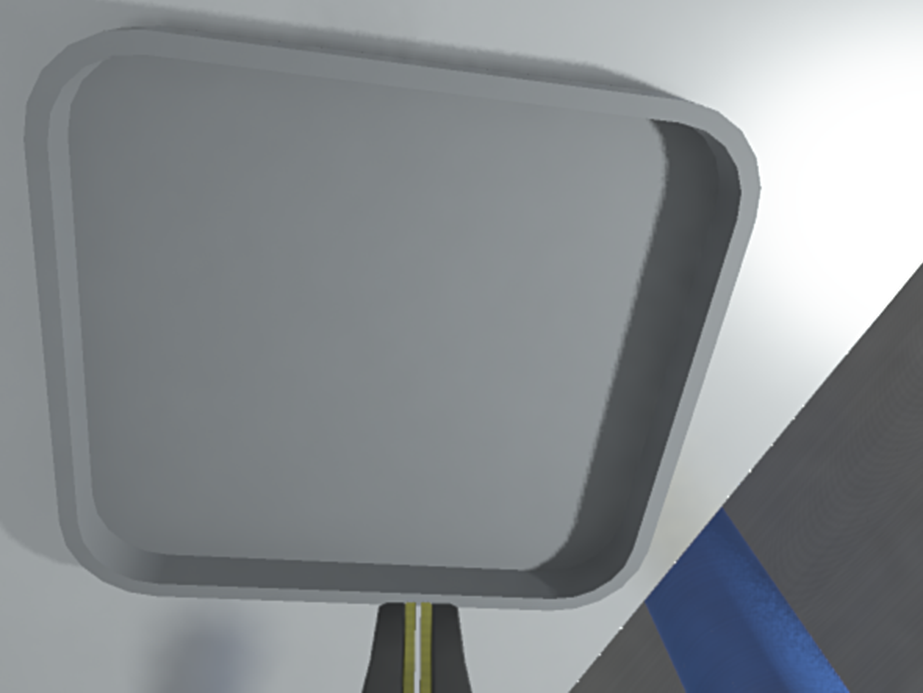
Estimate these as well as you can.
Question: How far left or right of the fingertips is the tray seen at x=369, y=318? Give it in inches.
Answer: For the tray seen at x=369, y=318: 0.8 inches left.

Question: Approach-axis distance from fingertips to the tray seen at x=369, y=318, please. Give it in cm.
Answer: 16.5 centimeters or so.

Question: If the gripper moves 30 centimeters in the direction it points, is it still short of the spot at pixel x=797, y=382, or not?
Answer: no

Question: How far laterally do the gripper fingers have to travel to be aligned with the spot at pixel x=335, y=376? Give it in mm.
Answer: 36 millimeters left, roughly.

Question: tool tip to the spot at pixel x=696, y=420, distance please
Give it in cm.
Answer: My estimate: 23.0 centimeters.

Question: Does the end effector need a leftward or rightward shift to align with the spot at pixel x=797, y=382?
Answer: Right for the spot at pixel x=797, y=382.

